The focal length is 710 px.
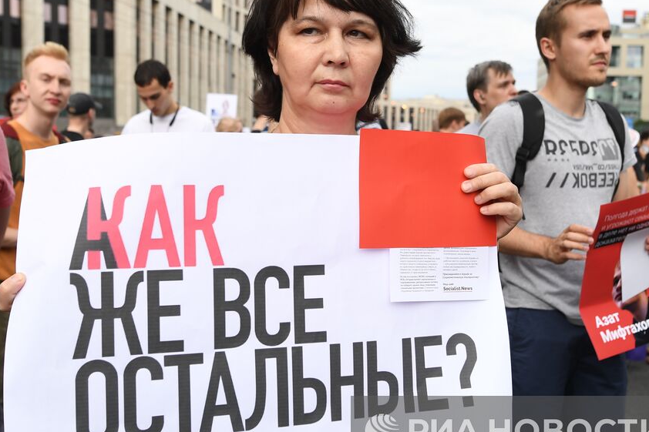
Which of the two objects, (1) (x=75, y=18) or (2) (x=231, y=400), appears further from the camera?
(1) (x=75, y=18)

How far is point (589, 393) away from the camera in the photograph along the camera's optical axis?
2.71 m

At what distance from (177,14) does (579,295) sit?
70.5 meters

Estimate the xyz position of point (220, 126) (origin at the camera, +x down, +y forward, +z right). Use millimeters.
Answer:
(-1262, 10117, -1466)

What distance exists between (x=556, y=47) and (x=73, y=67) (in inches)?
2145

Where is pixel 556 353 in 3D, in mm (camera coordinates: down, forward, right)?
(509, 2613, 856)

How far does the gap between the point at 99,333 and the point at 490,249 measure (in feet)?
2.68

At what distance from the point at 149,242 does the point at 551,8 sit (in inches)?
84.7

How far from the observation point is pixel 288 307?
1417mm

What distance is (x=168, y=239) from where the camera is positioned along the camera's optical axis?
1371 mm

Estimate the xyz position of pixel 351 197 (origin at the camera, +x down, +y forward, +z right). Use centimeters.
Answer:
(-4, 147, 6)

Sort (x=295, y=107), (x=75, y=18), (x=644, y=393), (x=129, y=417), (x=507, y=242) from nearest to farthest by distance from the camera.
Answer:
(x=129, y=417)
(x=295, y=107)
(x=507, y=242)
(x=644, y=393)
(x=75, y=18)

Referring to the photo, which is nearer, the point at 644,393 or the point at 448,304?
the point at 448,304

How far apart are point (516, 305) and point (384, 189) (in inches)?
55.1

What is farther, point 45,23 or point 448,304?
point 45,23

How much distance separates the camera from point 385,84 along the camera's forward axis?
1.85 m

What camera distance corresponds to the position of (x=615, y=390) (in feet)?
8.82

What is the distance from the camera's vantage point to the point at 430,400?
1.49 meters

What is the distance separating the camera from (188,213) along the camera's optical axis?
4.55 feet

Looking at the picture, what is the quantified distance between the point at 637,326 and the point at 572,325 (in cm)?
23

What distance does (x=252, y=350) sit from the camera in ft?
4.56

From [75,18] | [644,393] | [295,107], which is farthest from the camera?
[75,18]

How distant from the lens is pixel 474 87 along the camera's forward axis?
5709mm
